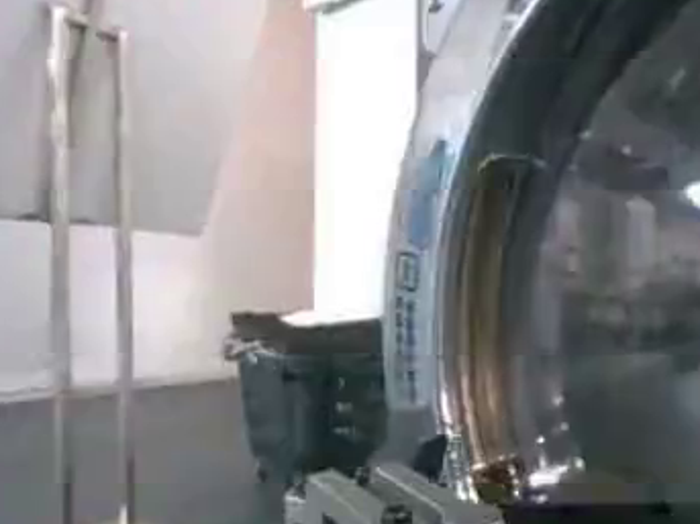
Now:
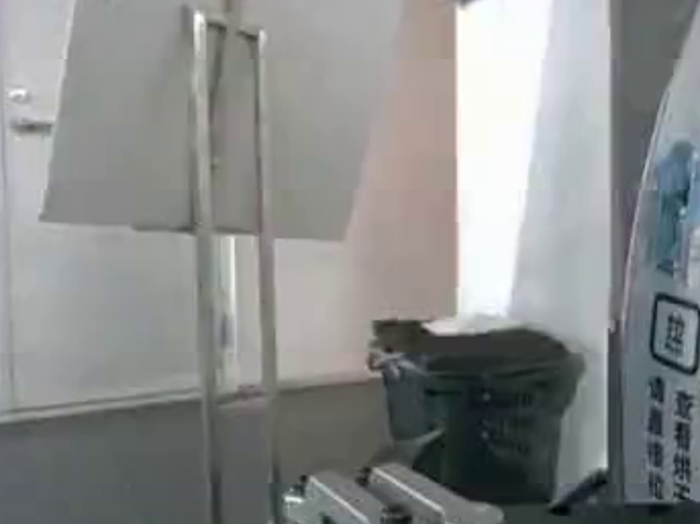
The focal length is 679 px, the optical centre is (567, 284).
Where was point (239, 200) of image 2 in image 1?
[94, 193]
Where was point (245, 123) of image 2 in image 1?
[104, 119]
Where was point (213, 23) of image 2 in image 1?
[74, 23]
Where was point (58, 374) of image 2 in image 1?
out of view
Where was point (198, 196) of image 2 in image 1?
[55, 189]
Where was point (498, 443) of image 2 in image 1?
[346, 424]
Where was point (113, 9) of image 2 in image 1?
out of view
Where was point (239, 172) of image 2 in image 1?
[96, 165]
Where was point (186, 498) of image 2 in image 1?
[20, 494]
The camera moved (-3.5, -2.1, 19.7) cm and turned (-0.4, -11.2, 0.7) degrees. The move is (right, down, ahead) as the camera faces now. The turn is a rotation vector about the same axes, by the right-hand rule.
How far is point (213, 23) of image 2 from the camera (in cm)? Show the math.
Match in image 1: (74, 23)
Lens distortion: too large to triangulate
Depth by eye ~ 117.4 cm
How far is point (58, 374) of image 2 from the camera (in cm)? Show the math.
Match in image 1: out of view, so can't triangulate
Depth by eye ~ 289.1 cm
